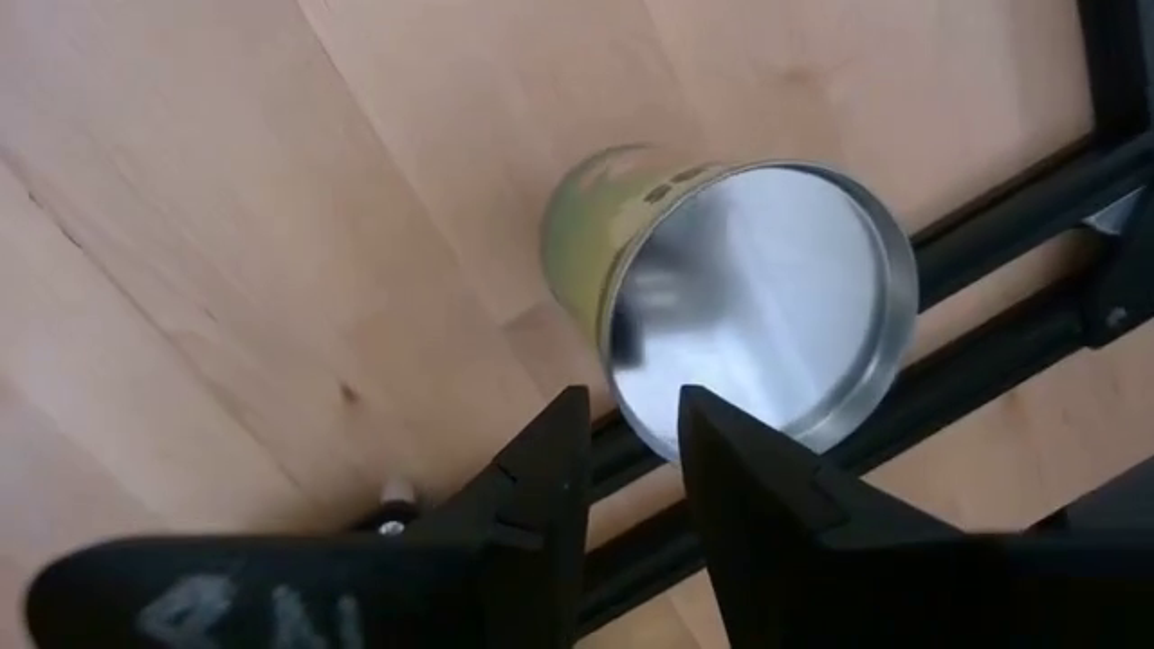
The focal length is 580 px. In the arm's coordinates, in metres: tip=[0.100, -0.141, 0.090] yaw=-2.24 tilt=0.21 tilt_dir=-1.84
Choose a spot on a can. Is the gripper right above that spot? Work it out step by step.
Can: pixel (731, 271)
Where the gripper would land: (549, 299)
Error right in the picture: about 0.030 m
Error up in the picture: about 0.024 m
Picture right, in the arm's axes = (cos(yaw), sin(yaw)) = (cos(-2.24), sin(-2.24)) = (-0.620, -0.784)
Picture up, in the arm's axes = (-sin(yaw), cos(yaw)) = (0.784, -0.620)
Move = error right * picture right + error up * picture up = 0.030 * (-0.620, -0.784) + 0.024 * (0.784, -0.620) = (0.000, -0.038) m
Goal = tip + move = (0.100, -0.141) + (0.000, -0.038) = (0.100, -0.179) m
Distance to move = sqrt(0.000^2 + (-0.038)^2) = 0.038 m
Lined up (within 0.02 m)? 0.038 >= 0.02, so no
